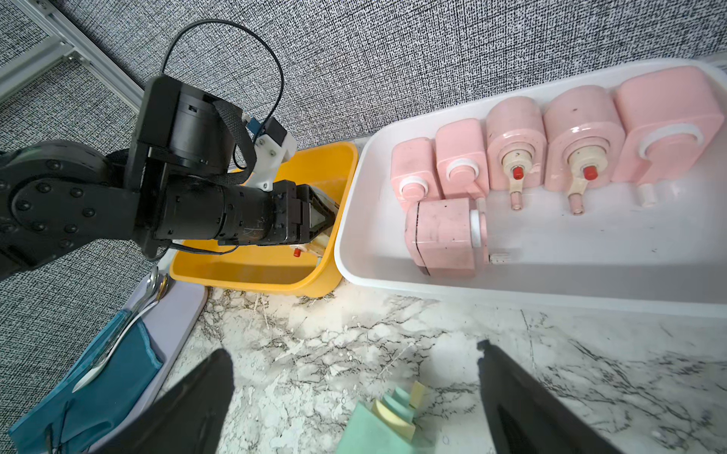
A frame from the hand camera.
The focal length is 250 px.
Scanning the photo from its right edge to its left, does the centre come before or after the white tray seen at (627, 257)?

After.

Which half of the picture (left or right) would you mask so that the part of the white tray seen at (627, 257) stays visible?

Left.

